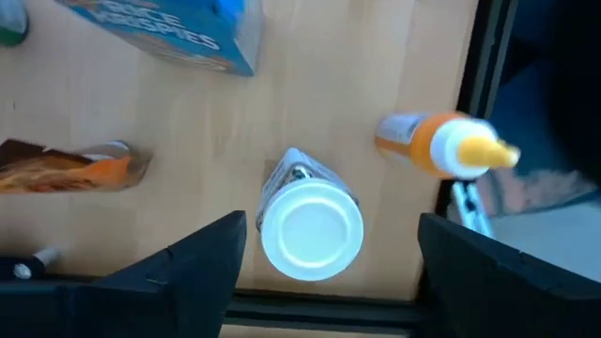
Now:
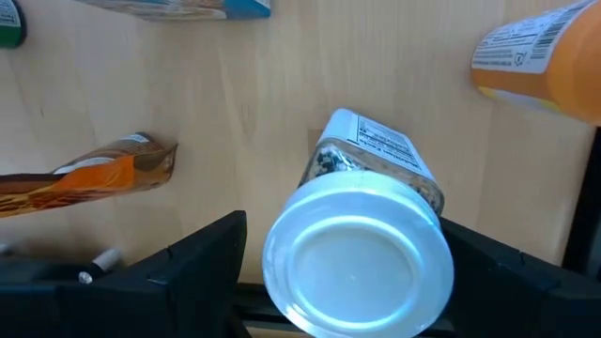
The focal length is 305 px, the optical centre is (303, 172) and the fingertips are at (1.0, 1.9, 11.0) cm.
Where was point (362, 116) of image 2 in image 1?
[307, 155]
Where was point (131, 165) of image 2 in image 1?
[125, 165]
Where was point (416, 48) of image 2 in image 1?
[344, 117]
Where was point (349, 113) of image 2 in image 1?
[299, 151]
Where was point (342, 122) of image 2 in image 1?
[299, 155]
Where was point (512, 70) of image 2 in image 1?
[395, 141]
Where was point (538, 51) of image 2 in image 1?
[408, 134]
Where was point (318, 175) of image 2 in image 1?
[293, 180]
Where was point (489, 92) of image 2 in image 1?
[383, 151]
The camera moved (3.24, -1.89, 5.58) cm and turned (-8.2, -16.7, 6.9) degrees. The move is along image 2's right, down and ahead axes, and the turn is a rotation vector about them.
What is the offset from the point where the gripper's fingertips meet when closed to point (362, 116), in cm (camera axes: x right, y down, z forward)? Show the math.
Match in image 1: (307, 155)
Lens distortion: small
Without the rotation = (307, 155) rotated by (8.2, 16.7, -6.9) degrees = (395, 102)
Shift in x = 395 - 362 = 33 px
Pixels from centre = 395 - 303 = 92 px
Depth = (focal length · move right - pixels from centre · move ahead) / shift = (305 · 3.24 - 92 · 5.58) / 33 = (988.2 - 513.36) / 33 = 474.84 / 33 = 14.4 cm
Right of the camera = (x - centre x) · depth / focal length = (362 - 303) · 14.4 / 305 = 2.8 cm
Down from the camera = (y - centre y) · depth / focal length = (116 - 172) · 14.4 / 305 = -2.6 cm
Offset = (right, down, depth) - fingertips = (2.8, -2.6, 14.4) - (1.0, 1.9, 11.0) = (1.8, -4.5, 3.4) cm
Between the fingers? no
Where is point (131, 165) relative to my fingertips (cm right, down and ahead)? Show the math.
Match in image 1: (125, 165)
Lens distortion: small
Without the rotation = (125, 165) rotated by (8.2, 16.7, -6.9) degrees = (226, 138)
Shift in x = 226 - 131 = 95 px
Pixels from centre = 226 - 303 = -77 px
Depth = (focal length · move right - pixels from centre · move ahead) / shift = (305 · 3.24 - (-77) · 5.58) / 95 = (988.2 - (-429.66)) / 95 = 1417.86 / 95 = 14.9 cm
Right of the camera = (x - centre x) · depth / focal length = (131 - 303) · 14.9 / 305 = -8.4 cm
Down from the camera = (y - centre y) · depth / focal length = (165 - 172) · 14.9 / 305 = -0.3 cm
Offset = (right, down, depth) - fingertips = (-8.4, -0.3, 14.9) - (1.0, 1.9, 11.0) = (-9.4, -2.2, 3.9) cm
Between the fingers? no
